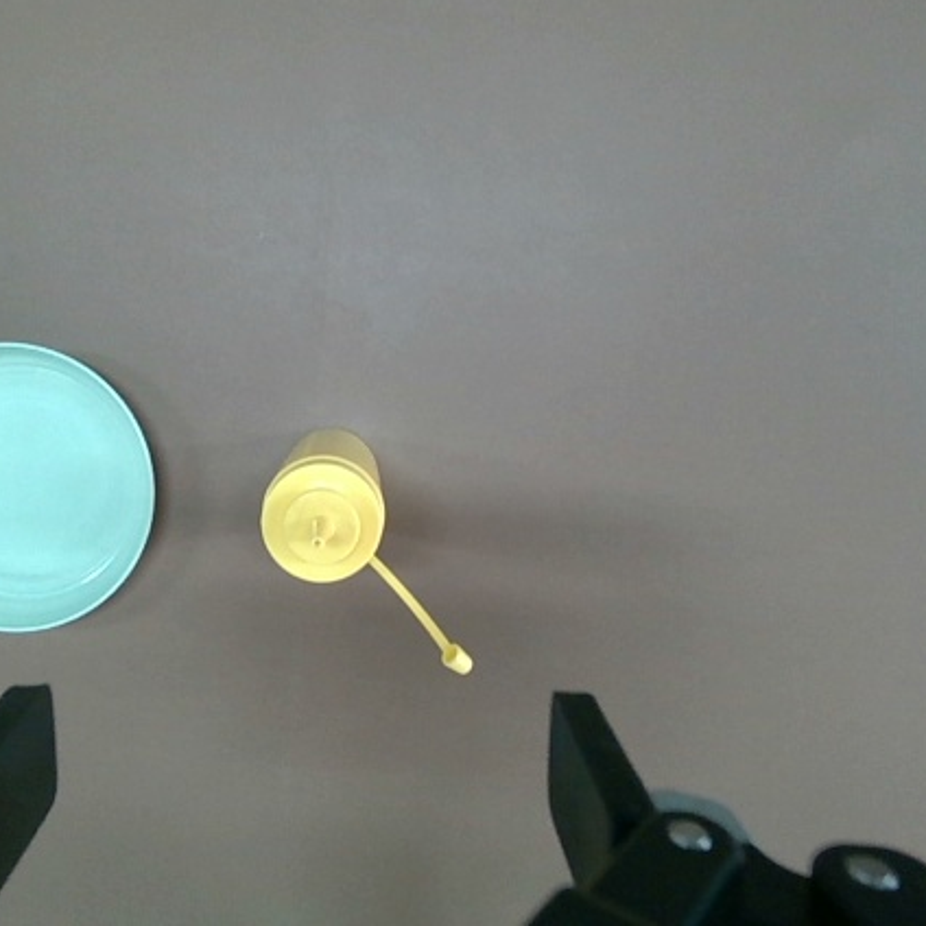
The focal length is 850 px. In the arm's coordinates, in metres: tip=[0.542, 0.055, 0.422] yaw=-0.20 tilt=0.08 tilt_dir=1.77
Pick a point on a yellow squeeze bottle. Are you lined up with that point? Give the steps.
Yellow squeeze bottle: pixel (324, 505)
Going straight down, the gripper lands at: (355, 502)
Gap right in the image ~ -0.015 m
Gap up in the image ~ -0.001 m
Image right, in the arm's axes = (cos(yaw), sin(yaw)) = (cos(-0.20), sin(-0.20)) = (0.980, -0.199)
Image up, in the arm's axes = (-sin(yaw), cos(yaw)) = (0.199, 0.980)
Move = gap right * image right + gap up * image up = -0.015 * (0.980, -0.199) + (-0.001) * (0.199, 0.980) = (-0.015, 0.002) m
Target = tip + move = (0.542, 0.055) + (-0.015, 0.002) = (0.527, 0.057) m
Distance to move = sqrt((-0.015)**2 + 0.002**2) = 0.015 m
Lined up (within 0.02 m)? 0.015 < 0.02, so yes
